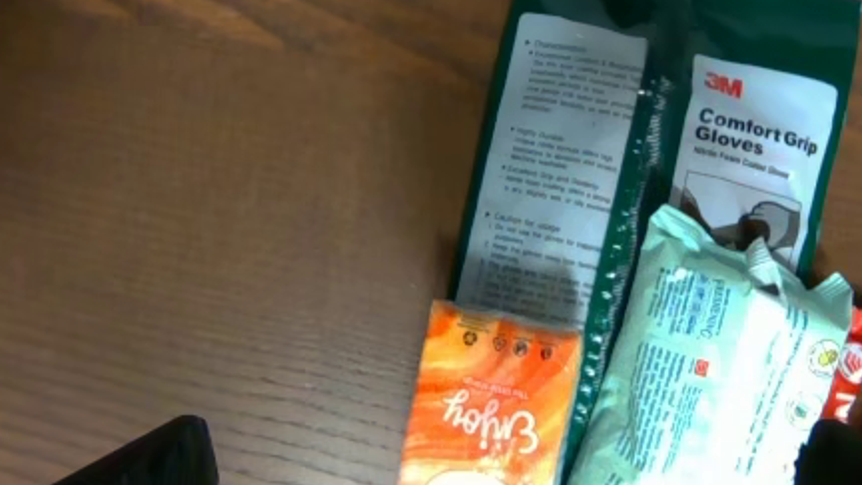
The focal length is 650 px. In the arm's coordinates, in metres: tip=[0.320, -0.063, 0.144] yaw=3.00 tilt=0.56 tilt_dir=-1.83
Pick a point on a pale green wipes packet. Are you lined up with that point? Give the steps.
Pale green wipes packet: pixel (729, 342)
Going straight down, the gripper lands at: (472, 367)
Gap right in the picture: about 0.084 m
Gap up in the picture: about 0.008 m
Picture right, in the arm's axes = (cos(yaw), sin(yaw)) = (cos(3.00), sin(3.00)) = (-0.990, 0.141)
Picture up, in the arm's axes = (-sin(yaw), cos(yaw)) = (-0.141, -0.990)
Move = gap right * picture right + gap up * picture up = 0.084 * (-0.990, 0.141) + 0.008 * (-0.141, -0.990) = (-0.084, 0.004) m
Target = tip + move = (0.320, -0.063) + (-0.084, 0.004) = (0.236, -0.059) m
Distance to move = sqrt((-0.084)^2 + 0.004^2) = 0.084 m
Lined up (within 0.02 m)? 0.084 >= 0.02, so no
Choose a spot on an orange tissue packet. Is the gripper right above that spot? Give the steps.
Orange tissue packet: pixel (489, 414)
Going straight down, the gripper lands at: (472, 367)
Gap right in the picture: about 0.005 m
Gap up in the picture: about -0.014 m
Picture right, in the arm's axes = (cos(yaw), sin(yaw)) = (cos(3.00), sin(3.00)) = (-0.990, 0.141)
Picture up, in the arm's axes = (-sin(yaw), cos(yaw)) = (-0.141, -0.990)
Move = gap right * picture right + gap up * picture up = 0.005 * (-0.990, 0.141) + (-0.014) * (-0.141, -0.990) = (-0.003, 0.015) m
Target = tip + move = (0.320, -0.063) + (-0.003, 0.015) = (0.317, -0.048) m
Distance to move = sqrt((-0.003)^2 + 0.015^2) = 0.015 m
Lined up (within 0.02 m)? 0.015 < 0.02, so yes
